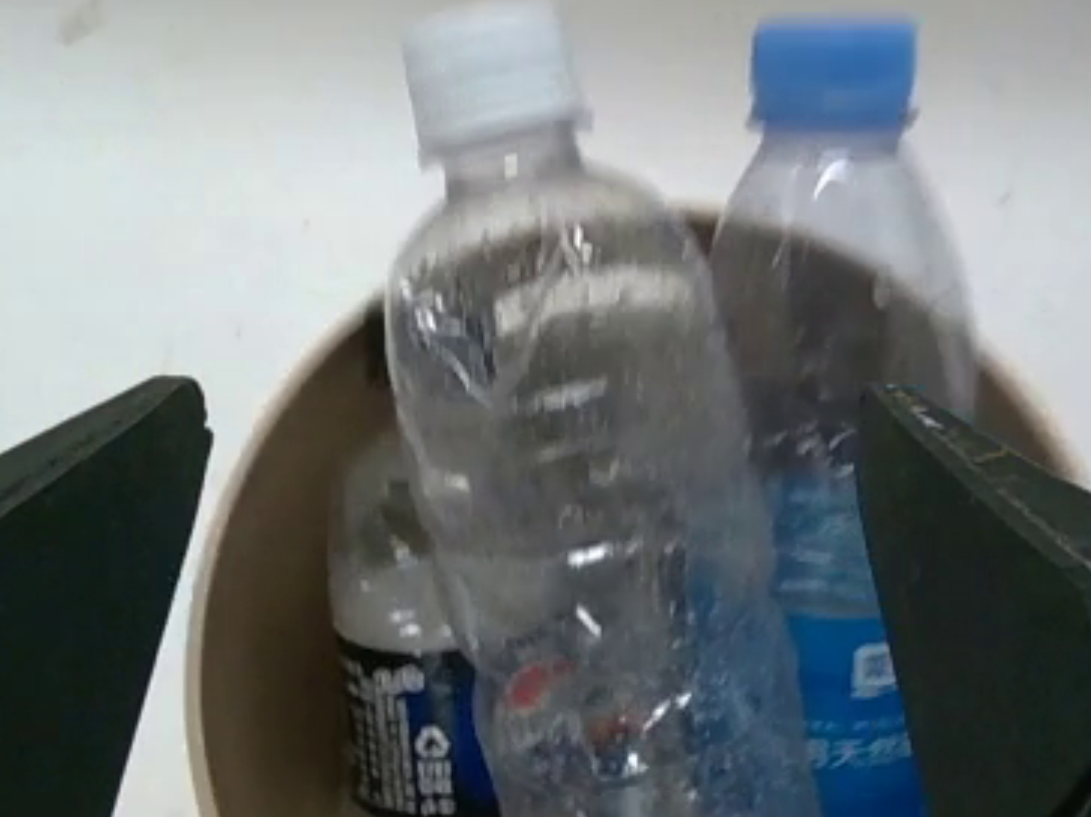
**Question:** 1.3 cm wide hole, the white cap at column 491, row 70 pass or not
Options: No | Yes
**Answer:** No

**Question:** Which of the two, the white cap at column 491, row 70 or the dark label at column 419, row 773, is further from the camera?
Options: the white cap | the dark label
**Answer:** the dark label

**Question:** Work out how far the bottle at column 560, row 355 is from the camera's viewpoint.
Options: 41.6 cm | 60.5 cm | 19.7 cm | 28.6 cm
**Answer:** 19.7 cm

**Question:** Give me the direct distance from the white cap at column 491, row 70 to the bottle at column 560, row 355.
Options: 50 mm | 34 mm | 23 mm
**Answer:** 50 mm

